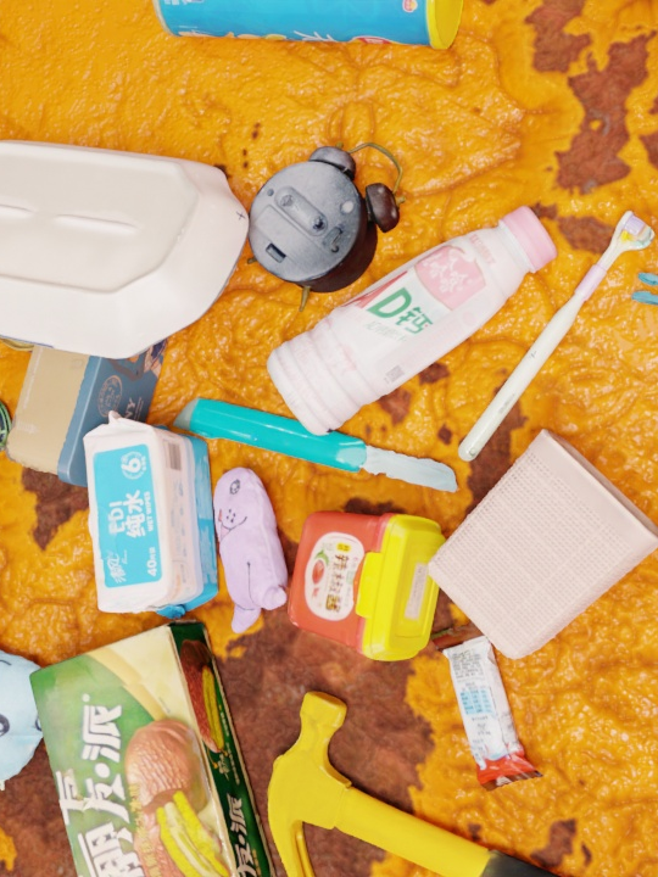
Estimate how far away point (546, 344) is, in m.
0.711
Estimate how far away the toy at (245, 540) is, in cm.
75.7
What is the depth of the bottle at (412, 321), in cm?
73.1
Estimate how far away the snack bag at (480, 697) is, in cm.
70.3
